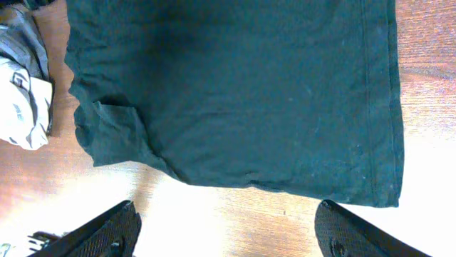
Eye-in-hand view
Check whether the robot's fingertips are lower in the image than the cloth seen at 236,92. yes
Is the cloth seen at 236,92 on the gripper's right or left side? right
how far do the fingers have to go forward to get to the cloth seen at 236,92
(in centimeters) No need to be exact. 26 cm
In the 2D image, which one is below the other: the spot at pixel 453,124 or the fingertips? the fingertips
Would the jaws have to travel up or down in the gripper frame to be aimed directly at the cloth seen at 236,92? down
